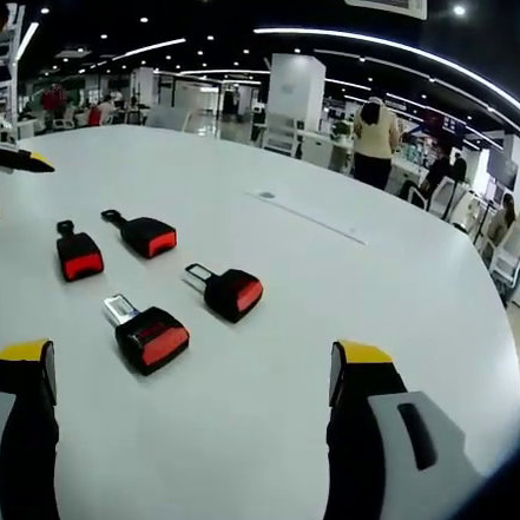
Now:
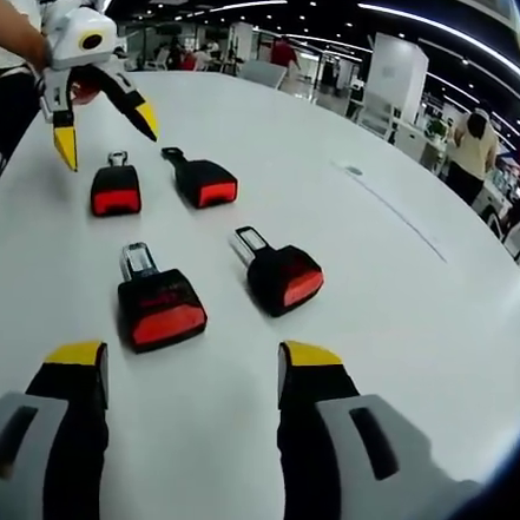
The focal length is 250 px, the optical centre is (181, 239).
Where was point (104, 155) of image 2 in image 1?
[51, 226]
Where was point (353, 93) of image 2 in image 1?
[255, 117]
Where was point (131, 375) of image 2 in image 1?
[148, 392]
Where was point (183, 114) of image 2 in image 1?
[107, 175]
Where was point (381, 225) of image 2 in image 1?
[300, 233]
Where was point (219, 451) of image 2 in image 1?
[237, 422]
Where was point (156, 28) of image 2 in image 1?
[61, 84]
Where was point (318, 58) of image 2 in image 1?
[218, 89]
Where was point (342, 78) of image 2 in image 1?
[243, 104]
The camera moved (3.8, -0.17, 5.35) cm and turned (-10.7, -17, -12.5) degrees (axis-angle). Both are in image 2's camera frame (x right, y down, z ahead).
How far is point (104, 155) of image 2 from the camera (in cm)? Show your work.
In image 1: (51, 226)
Lens distortion: too large to triangulate
Depth by eye ≈ 38.2 cm
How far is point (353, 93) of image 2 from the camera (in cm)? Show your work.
In image 1: (255, 117)
Lens distortion: too large to triangulate
Depth by eye ≈ 323.9 cm
